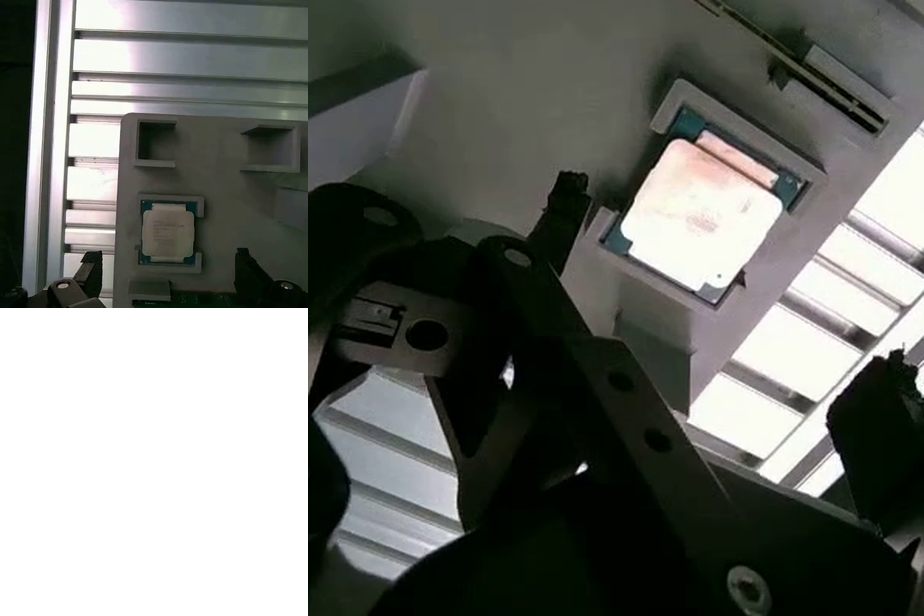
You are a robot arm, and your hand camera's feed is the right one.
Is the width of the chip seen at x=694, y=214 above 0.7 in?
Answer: Yes
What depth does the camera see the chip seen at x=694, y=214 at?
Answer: About 8 in.
